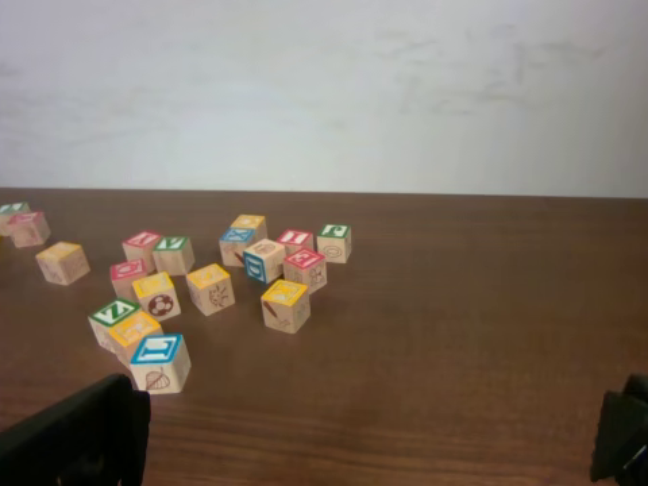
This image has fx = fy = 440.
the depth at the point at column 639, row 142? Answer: Estimated at 21.1 inches.
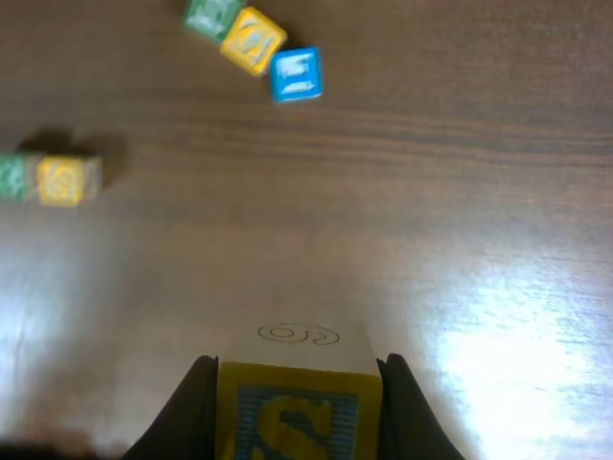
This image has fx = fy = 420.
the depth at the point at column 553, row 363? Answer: Estimated at 14.2 inches.
